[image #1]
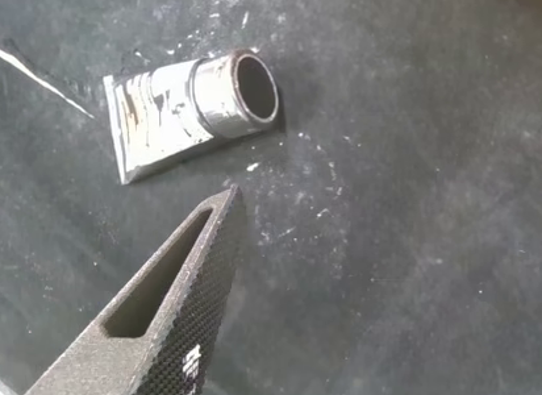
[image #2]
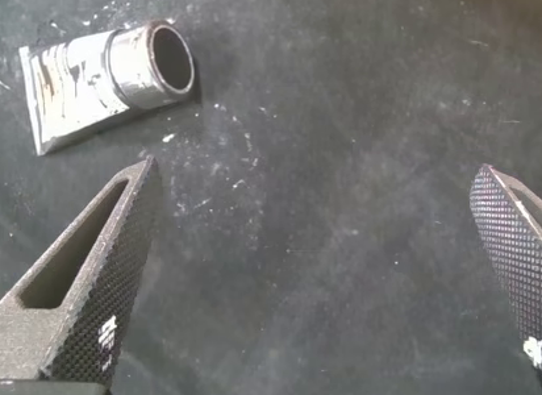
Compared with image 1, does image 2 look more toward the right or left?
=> right
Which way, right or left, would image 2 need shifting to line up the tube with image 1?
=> right
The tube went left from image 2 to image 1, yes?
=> no
